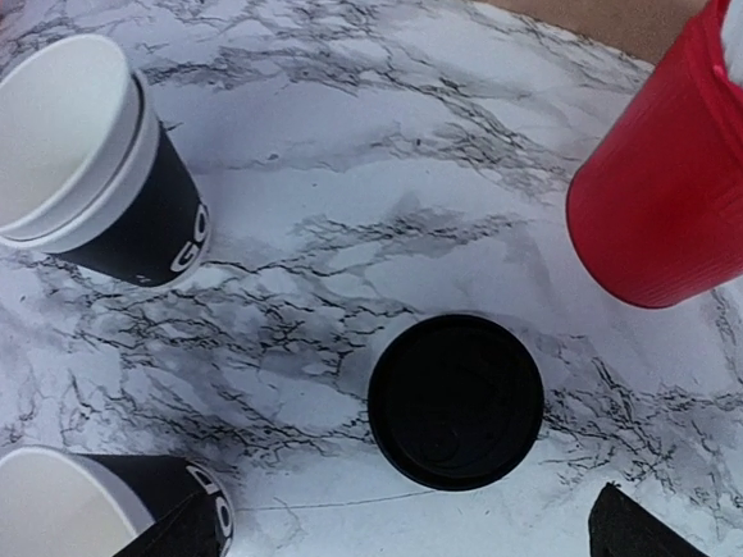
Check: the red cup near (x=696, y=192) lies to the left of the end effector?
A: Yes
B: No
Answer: B
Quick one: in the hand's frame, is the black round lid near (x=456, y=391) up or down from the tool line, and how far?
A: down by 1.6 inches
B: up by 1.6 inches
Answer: A
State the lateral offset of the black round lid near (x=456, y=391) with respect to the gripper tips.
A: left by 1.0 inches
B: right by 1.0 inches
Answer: B
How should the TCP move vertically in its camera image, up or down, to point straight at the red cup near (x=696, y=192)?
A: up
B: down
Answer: A
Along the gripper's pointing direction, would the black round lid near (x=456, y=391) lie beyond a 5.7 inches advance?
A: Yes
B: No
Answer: B
